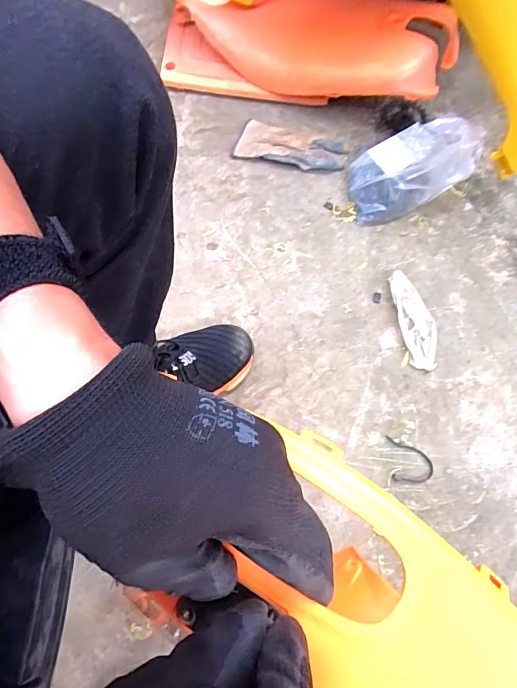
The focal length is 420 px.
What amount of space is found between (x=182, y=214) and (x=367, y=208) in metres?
0.320

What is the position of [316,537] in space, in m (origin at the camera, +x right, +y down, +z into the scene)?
(0.023, 0.077, 0.166)

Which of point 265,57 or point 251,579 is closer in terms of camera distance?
point 251,579

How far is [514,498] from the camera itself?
0.577m

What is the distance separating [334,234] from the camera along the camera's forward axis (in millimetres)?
727

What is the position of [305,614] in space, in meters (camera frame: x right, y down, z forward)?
(0.021, 0.120, 0.187)

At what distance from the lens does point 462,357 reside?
64.9 centimetres

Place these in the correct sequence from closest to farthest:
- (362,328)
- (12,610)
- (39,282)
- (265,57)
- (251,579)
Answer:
1. (39,282)
2. (251,579)
3. (12,610)
4. (362,328)
5. (265,57)

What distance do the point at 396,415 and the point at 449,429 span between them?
0.258 feet

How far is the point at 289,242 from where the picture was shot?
72.0 centimetres

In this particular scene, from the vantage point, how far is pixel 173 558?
0.475 feet

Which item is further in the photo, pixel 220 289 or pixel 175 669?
pixel 220 289

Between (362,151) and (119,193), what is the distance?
0.646m

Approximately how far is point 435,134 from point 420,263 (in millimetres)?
228

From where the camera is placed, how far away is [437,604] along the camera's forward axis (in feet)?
0.593

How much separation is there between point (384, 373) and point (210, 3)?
730 mm

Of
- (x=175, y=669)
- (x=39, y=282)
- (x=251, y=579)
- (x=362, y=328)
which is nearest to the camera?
(x=39, y=282)

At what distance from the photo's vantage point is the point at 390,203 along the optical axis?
0.708 meters

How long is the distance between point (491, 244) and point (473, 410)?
0.994 feet

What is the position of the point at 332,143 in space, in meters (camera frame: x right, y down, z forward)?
(0.137, -0.372, 0.778)

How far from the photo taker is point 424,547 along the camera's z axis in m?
0.188

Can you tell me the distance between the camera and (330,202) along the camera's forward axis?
2.443 feet

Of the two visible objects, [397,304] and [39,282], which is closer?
[39,282]
